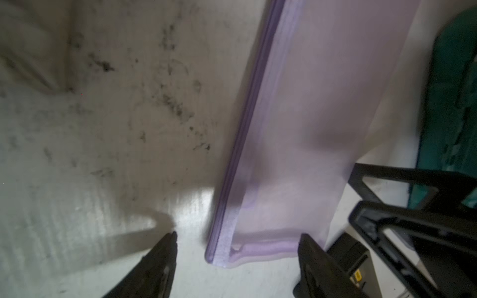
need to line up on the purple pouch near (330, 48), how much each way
right: 5.6 centimetres, up: 9.3 centimetres
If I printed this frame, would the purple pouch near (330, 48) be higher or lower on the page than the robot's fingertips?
higher
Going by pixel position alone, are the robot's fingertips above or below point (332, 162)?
below
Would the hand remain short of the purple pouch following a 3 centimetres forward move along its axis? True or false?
true
